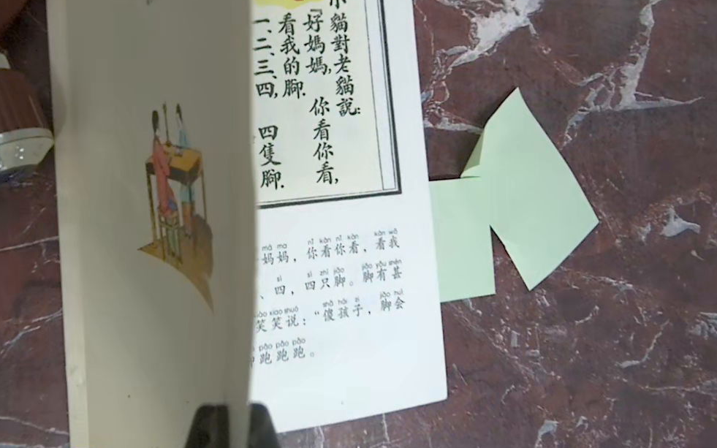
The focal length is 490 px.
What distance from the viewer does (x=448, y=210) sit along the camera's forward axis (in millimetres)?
248

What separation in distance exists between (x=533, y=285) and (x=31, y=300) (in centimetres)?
22.6

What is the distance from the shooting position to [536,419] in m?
0.28

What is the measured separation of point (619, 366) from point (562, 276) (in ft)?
0.17

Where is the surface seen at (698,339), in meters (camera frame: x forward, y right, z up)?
(0.320, 0.167, -0.051)

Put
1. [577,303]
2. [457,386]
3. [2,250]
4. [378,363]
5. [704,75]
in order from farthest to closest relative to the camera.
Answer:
[704,75]
[577,303]
[457,386]
[378,363]
[2,250]

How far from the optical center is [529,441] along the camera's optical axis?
0.28 meters

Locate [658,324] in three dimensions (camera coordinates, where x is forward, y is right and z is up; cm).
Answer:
(30.8, 14.4, -4.3)

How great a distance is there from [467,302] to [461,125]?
7.7 centimetres

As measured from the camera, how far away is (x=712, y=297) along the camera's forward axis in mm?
324

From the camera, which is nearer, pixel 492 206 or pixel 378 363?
pixel 378 363

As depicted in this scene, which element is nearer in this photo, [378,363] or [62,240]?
[62,240]

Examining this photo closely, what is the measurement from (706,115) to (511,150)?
0.415ft

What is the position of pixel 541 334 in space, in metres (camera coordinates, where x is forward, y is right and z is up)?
(0.276, 0.081, -0.046)

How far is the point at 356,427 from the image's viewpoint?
0.766ft

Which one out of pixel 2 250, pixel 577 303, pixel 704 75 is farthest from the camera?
pixel 704 75

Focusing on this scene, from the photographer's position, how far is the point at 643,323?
0.996 ft

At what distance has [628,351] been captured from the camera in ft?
0.98

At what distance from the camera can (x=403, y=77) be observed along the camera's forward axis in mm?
233

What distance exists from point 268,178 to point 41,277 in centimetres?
9.7

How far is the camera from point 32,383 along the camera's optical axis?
0.562 ft

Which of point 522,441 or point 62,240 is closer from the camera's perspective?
point 62,240
